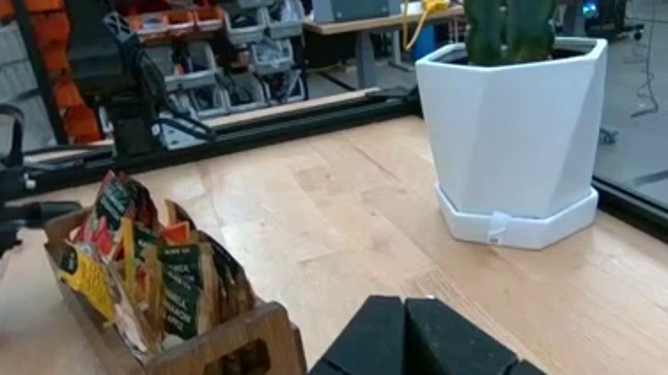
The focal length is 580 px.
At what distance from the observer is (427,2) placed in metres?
2.323

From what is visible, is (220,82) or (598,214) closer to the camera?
(598,214)

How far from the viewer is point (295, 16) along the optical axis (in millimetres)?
2264

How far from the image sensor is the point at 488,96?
0.398m

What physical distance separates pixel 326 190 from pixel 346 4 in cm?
174.9

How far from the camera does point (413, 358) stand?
86 millimetres

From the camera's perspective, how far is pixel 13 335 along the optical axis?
41.0 centimetres

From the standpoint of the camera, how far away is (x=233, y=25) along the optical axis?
224.5cm

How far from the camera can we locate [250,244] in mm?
497

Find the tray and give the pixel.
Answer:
(201, 352)

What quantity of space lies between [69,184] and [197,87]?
1.622m

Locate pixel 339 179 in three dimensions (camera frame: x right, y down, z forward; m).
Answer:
(0.006, -0.008, 0.612)

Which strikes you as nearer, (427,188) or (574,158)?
(574,158)

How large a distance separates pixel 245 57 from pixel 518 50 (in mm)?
1976

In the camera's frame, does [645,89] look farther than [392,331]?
Yes

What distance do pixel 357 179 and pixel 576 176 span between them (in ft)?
0.776

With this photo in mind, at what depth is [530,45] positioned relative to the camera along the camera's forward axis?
41.7 cm

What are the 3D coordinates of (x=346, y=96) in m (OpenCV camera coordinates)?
(0.019, -0.135, 0.860)
